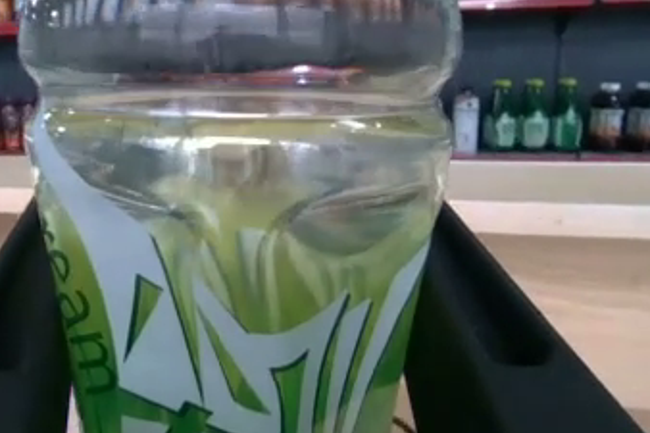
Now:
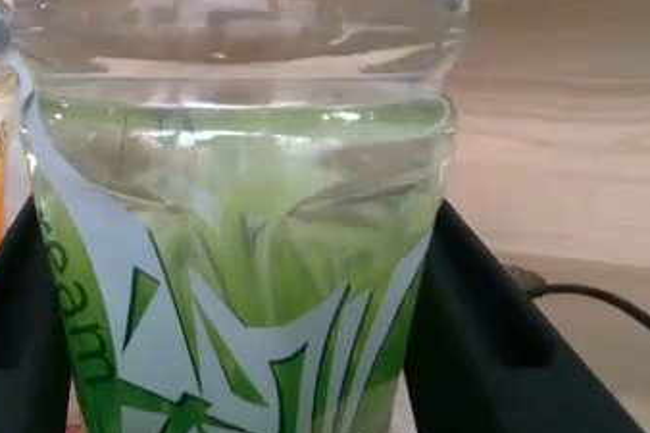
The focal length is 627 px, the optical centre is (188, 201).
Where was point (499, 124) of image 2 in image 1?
hidden
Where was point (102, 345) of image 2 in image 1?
on the gripper
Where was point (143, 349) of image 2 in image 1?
moved
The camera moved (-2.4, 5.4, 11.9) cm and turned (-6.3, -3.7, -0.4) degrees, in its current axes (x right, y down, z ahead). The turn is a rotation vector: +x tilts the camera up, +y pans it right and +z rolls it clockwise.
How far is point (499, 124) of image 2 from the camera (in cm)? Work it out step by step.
In image 1: hidden, so can't triangulate
Estimated depth ≈ 36.1 cm
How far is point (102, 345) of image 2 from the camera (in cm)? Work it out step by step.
In image 1: it moves with the camera, so can't triangulate
Estimated depth ≈ 8.3 cm
